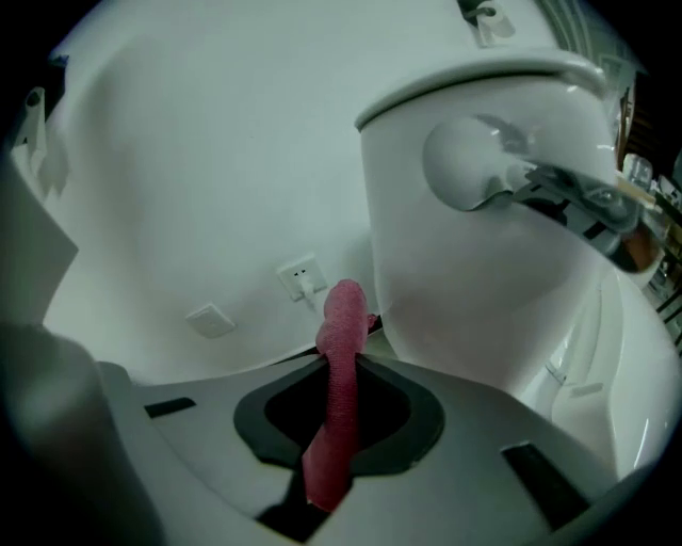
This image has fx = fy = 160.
Relative to the camera, pixel (213,211) sits at a depth of 0.216m.
Pixel (233,156) appears at a camera distance of 0.186m.
Pixel (214,186) is at a depth of 0.197m.
Measured point to point, pixel (330,400) and pixel (213,211) are 0.304m apart.
Measured in 3D, the distance from pixel (214,186) to pixel (231,355) is 0.446m.
A string stretched from pixel (303,220) to pixel (246,228) would measure 0.102m.
Of pixel (330,400) and pixel (246,228), the one farther from the camera is pixel (246,228).
